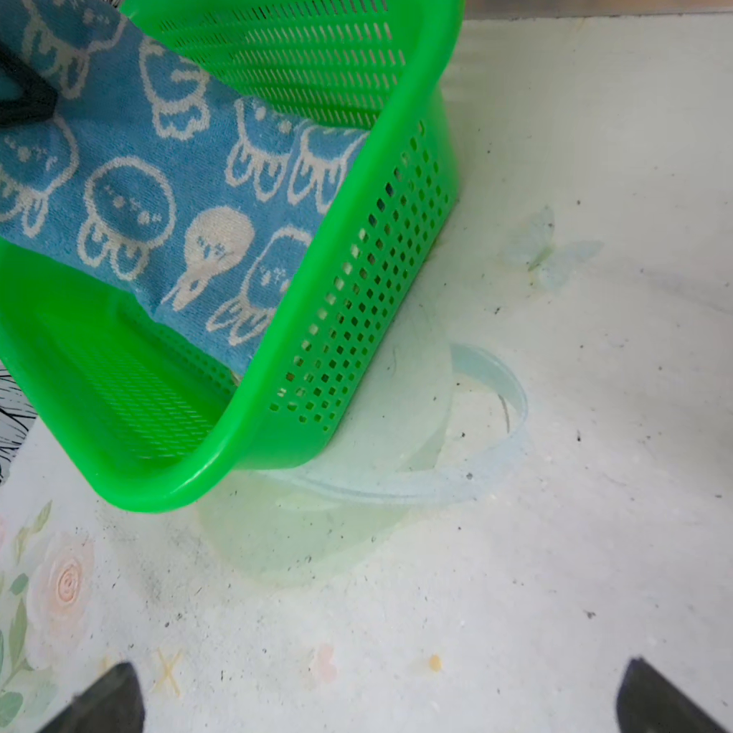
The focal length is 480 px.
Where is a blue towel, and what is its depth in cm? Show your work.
Location: (169, 186)
Opposite edges: (69, 265), (177, 55)
Apparent span = √((177 - 69)² + (265 - 55)²) = 236 px
Real span ≈ 12.6 cm
Distance from the camera = focal length · real span / apparent span = 480 · 12.6 / 236 = 25.6 cm
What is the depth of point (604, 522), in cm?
19.3
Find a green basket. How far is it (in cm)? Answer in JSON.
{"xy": [331, 37], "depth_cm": 26.8}
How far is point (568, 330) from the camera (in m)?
0.222
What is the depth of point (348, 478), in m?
0.263
